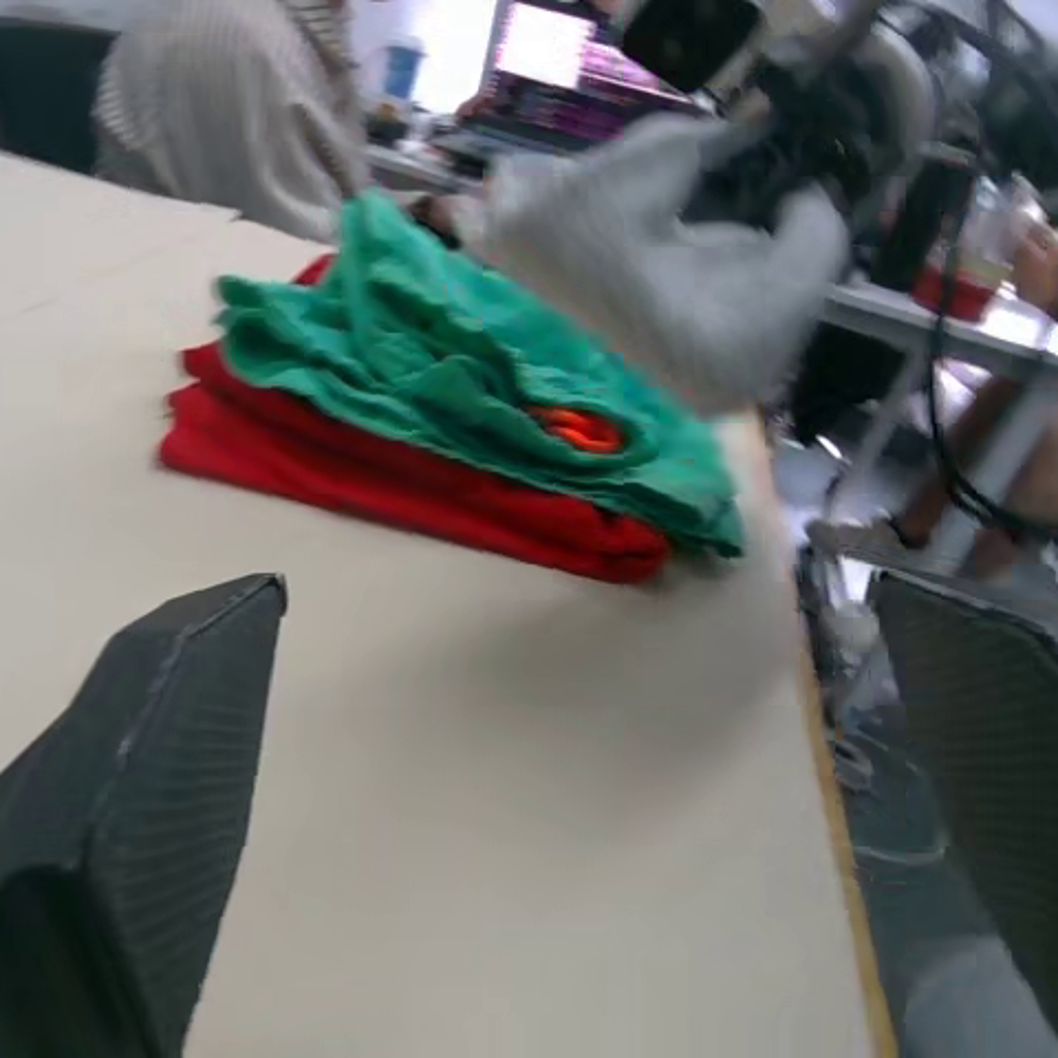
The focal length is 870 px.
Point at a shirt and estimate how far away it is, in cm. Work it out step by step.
Location: (225, 100)
Opposite edges: (95, 120), (360, 120)
Apparent size = 360 - 95 = 265 px
Physical size ~ 29.2 cm
Depth = focal length * physical size / apparent size = 870 * 29.2 / 265 = 95.9 cm
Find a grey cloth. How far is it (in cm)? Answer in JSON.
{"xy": [710, 307], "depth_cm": 22.1}
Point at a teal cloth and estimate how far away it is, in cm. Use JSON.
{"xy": [417, 347], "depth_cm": 36.9}
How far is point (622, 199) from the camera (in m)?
0.217
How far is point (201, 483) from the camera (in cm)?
31.2
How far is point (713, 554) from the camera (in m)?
0.356
